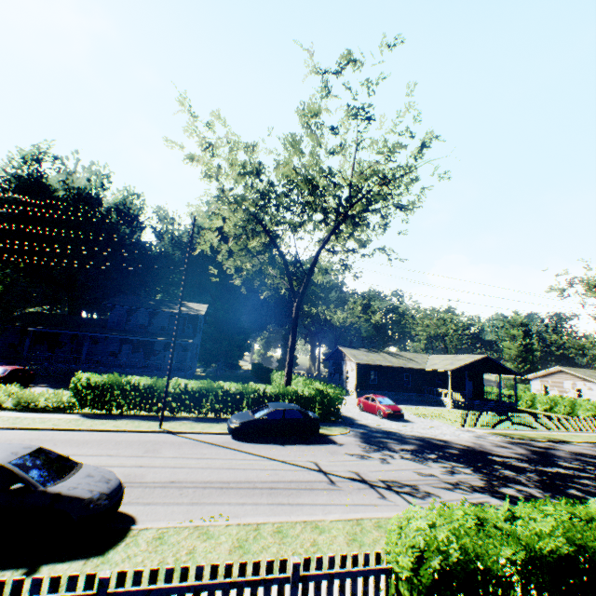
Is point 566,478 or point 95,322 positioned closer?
point 566,478

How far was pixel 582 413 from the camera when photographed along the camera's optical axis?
36406 millimetres

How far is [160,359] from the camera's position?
36219 millimetres

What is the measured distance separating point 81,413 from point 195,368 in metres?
25.9

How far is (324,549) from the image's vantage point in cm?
659

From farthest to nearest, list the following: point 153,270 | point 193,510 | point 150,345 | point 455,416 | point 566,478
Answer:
point 153,270 → point 150,345 → point 455,416 → point 566,478 → point 193,510

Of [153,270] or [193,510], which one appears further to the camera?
[153,270]

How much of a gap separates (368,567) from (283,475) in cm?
685

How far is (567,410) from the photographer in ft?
125

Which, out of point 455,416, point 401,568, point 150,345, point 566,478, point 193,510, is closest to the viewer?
point 401,568

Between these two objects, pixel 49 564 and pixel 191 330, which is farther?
pixel 191 330

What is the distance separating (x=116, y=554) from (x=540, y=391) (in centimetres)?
6661

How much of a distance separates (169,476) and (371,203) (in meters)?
20.6

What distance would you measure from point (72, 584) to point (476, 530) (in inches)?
232

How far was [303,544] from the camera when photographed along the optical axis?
673 centimetres

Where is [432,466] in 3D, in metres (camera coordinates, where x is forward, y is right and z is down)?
(13.37, 6.04, 7.54)

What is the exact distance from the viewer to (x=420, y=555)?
481 cm

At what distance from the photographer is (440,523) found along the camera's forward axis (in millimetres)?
4969

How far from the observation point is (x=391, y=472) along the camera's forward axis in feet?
39.7

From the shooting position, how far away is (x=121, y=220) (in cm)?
5781

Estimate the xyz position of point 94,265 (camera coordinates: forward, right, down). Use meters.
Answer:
(47.41, -32.37, -5.11)

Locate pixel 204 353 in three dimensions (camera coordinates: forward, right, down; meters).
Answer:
(54.47, -17.11, 10.13)

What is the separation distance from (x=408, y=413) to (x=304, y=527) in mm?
24061
